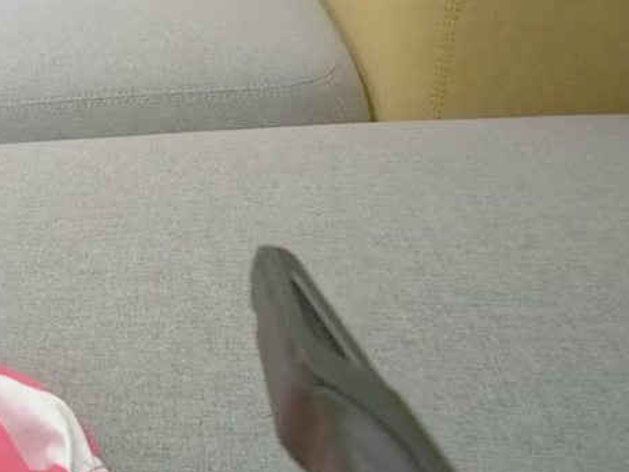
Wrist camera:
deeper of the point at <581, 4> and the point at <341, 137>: point at <581, 4>
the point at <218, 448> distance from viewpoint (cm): 24.3
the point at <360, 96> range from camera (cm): 69.0
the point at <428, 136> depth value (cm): 46.3
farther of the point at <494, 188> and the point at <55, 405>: point at <494, 188>
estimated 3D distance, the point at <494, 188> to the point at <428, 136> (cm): 7.3
